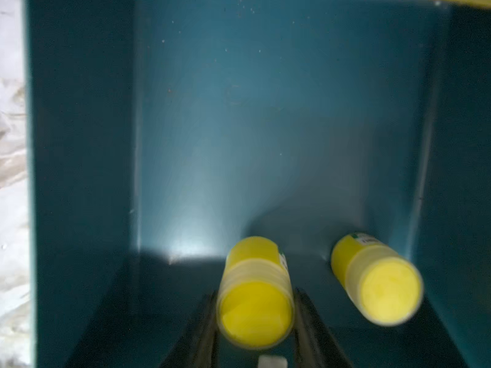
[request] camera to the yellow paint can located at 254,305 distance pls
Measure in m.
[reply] 0.078m
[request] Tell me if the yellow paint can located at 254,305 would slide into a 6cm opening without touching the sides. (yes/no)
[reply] yes
